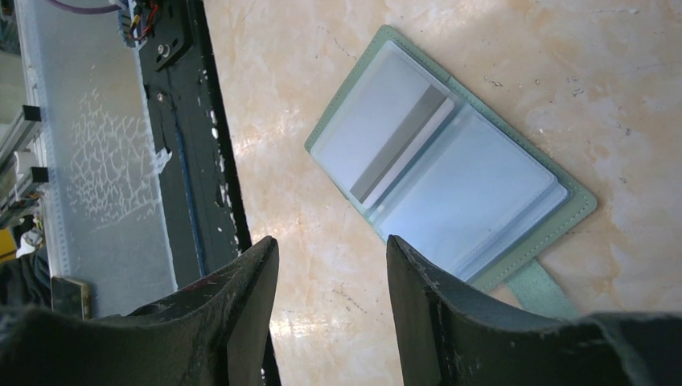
nearer to lens (point (137, 63) / point (605, 300)):
point (605, 300)
nearer to lens (point (347, 226) / point (541, 250)):
point (541, 250)
nearer to lens (point (402, 214) / point (117, 102)):
point (402, 214)
true distance point (137, 63) to point (402, 214) (centimetres):
39.5
Distance (point (117, 102), point (347, 226)) (centimetres):
39.2
measured distance point (541, 250) to point (635, 356) (centimetres):
16.7
depth of point (635, 356) (centimetres):
3.1
